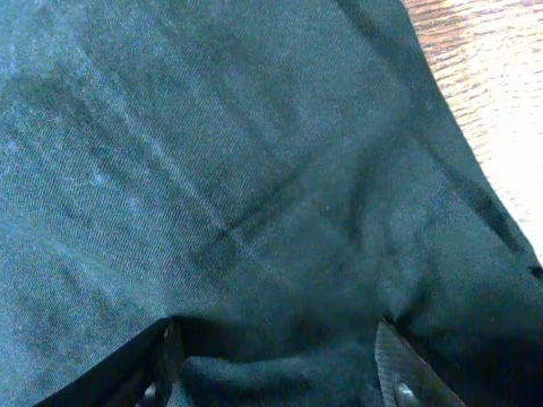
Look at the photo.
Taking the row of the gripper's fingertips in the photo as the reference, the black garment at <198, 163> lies above it.
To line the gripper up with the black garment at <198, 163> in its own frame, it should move 2.1 cm to the left and 4.1 cm up.
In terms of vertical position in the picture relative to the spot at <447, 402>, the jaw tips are further up.
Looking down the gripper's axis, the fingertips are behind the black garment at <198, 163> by 1.8 cm.
